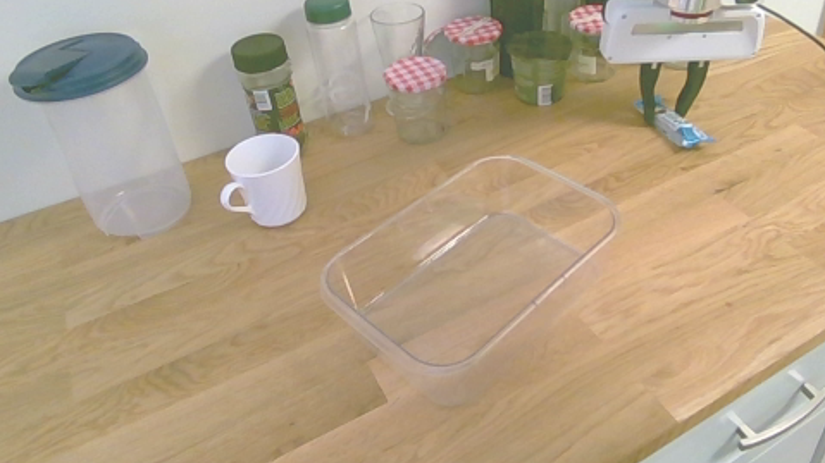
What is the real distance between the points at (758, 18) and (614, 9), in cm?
17.4
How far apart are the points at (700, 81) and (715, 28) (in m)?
0.076
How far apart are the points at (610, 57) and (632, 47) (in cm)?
2.9
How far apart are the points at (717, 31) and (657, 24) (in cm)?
7.7
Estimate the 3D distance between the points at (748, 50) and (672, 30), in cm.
10.4
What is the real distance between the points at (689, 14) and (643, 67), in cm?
8.9
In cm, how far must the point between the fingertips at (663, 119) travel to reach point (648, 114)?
3.3
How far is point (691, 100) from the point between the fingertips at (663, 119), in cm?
4.6
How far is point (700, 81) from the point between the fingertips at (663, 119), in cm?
7.2
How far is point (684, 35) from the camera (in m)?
0.826
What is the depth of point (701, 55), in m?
0.843
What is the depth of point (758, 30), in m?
0.822
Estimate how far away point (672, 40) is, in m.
0.829
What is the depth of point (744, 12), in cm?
80.3
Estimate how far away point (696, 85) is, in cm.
87.6
